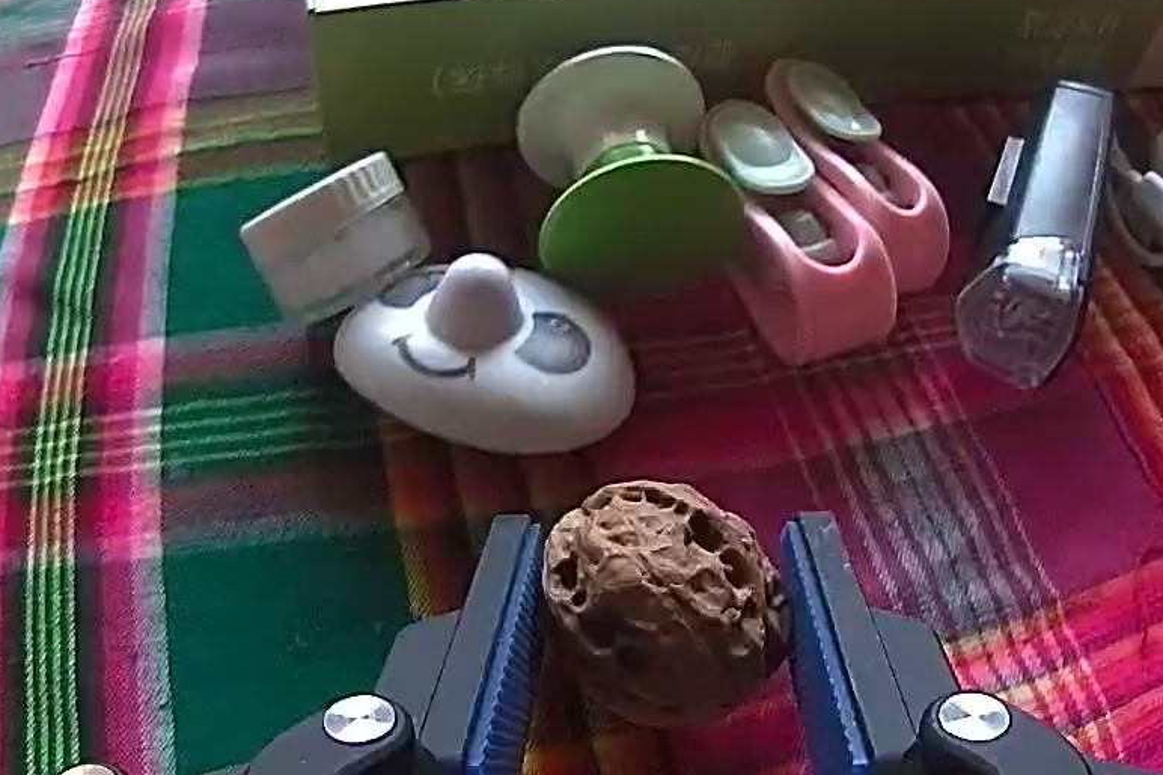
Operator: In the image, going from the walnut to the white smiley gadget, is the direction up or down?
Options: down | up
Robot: up
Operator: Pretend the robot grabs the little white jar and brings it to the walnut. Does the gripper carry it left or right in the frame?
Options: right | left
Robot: right
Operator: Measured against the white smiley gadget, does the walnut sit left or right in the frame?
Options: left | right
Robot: right
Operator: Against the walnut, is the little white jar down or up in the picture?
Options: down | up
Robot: up
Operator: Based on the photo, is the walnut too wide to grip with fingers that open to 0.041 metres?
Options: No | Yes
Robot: No
